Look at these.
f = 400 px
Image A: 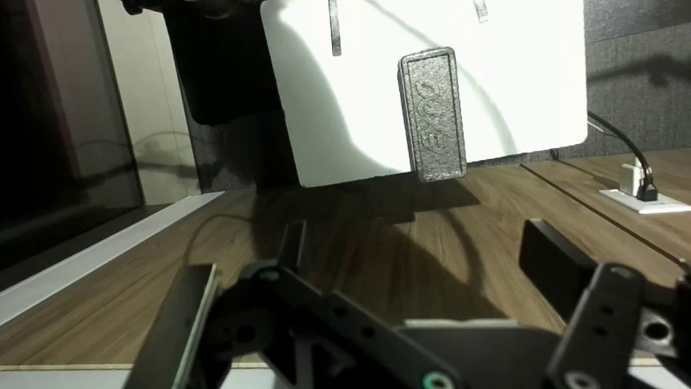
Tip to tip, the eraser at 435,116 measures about 5.2 inches.
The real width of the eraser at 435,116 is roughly 2.3 inches.
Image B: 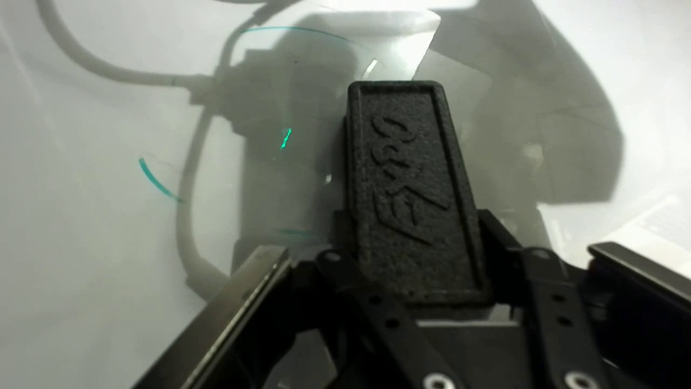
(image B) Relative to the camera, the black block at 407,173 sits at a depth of 6.4 inches.
